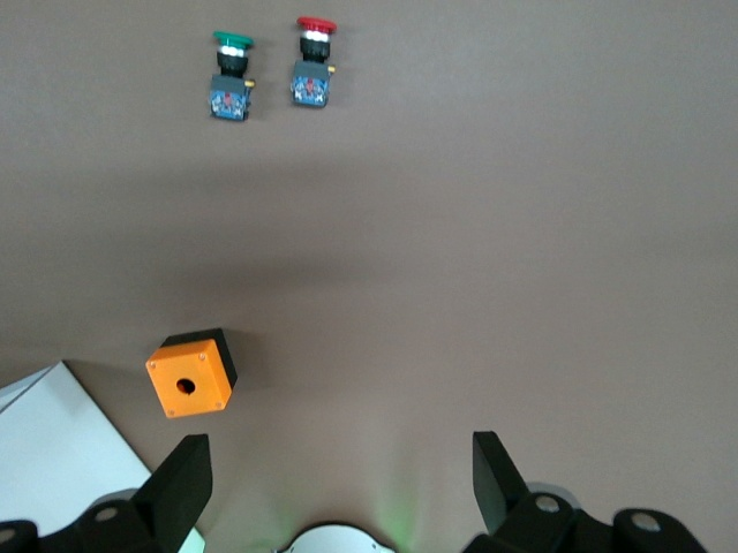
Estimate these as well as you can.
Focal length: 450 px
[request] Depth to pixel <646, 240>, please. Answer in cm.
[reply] Approximately 53 centimeters.
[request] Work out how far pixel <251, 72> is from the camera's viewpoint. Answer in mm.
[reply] Approximately 455 millimeters.
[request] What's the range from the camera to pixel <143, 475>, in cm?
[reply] Approximately 61 centimeters.
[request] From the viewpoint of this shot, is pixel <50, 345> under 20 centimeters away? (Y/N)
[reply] N.
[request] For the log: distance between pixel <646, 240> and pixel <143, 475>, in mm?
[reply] Approximately 723 millimeters.
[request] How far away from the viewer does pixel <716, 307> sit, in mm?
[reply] Approximately 560 millimeters.
